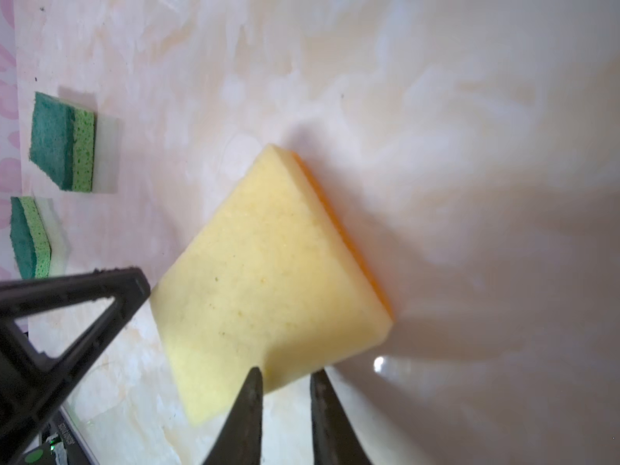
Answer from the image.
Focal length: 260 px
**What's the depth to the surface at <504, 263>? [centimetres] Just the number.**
7.7

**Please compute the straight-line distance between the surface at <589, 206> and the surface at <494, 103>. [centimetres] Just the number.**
3.3

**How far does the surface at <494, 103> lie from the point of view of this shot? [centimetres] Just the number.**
7.7

